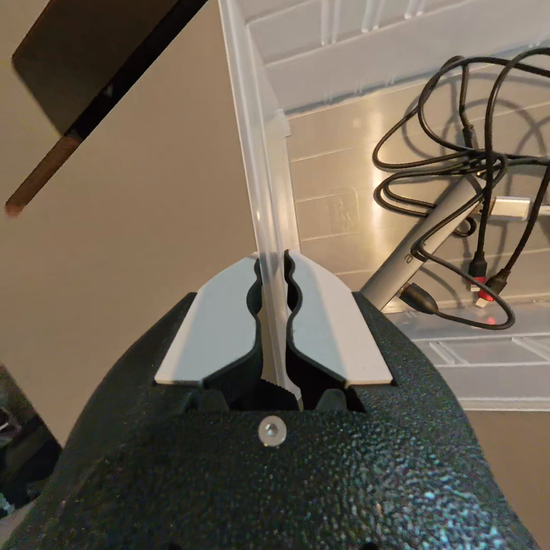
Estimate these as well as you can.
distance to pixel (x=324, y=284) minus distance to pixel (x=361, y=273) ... -4 inches.
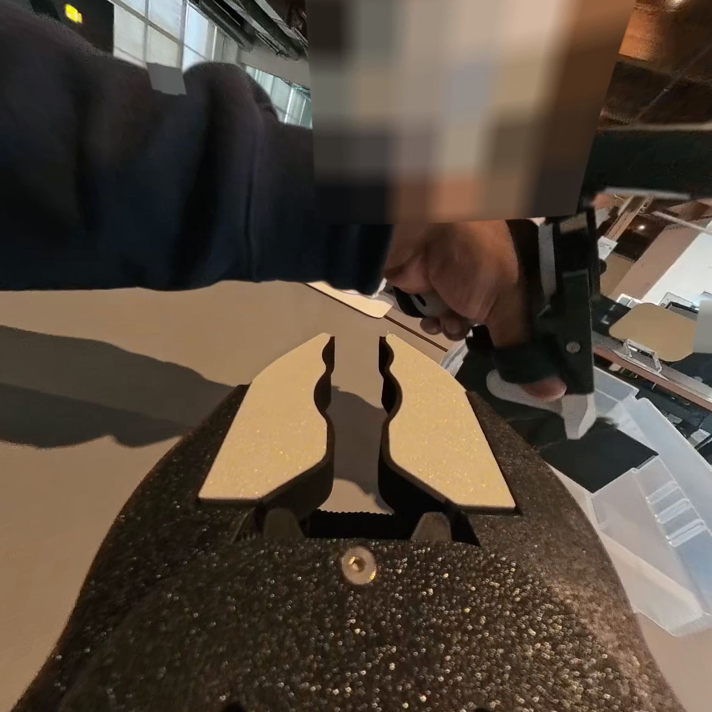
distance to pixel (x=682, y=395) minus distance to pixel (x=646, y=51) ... -62 inches.
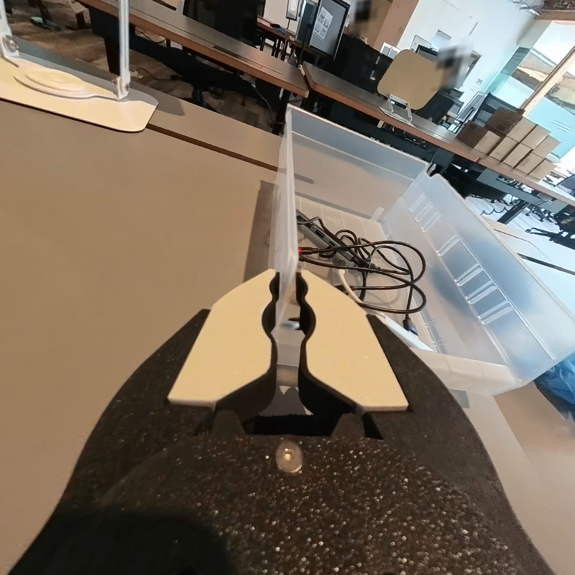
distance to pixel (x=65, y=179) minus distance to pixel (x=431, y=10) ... -181 inches.
